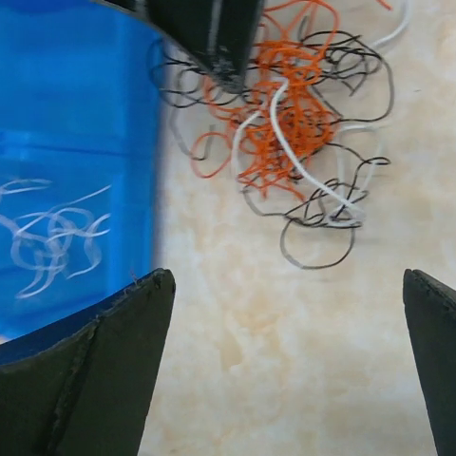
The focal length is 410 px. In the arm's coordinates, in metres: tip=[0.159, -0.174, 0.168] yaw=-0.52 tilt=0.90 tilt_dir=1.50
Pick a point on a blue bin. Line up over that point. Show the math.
Blue bin: at (27, 100)
Going straight down, the gripper lands at: (395, 238)
Error right in the picture: about -0.400 m
Error up in the picture: about 0.131 m
Picture right, in the arm's axes = (cos(yaw), sin(yaw)) = (cos(-0.52), sin(-0.52)) = (0.868, -0.497)
Picture up, in the arm's axes = (-sin(yaw), cos(yaw)) = (0.497, 0.868)
Move = error right * picture right + error up * picture up = -0.400 * (0.868, -0.497) + 0.131 * (0.497, 0.868) = (-0.282, 0.313) m
Target = tip + move = (0.159, -0.174) + (-0.282, 0.313) = (-0.123, 0.139) m
Length of the move = sqrt((-0.282)^2 + 0.313^2) = 0.421 m
Lined up before the move (within 0.02 m)? 0.421 >= 0.02, so no
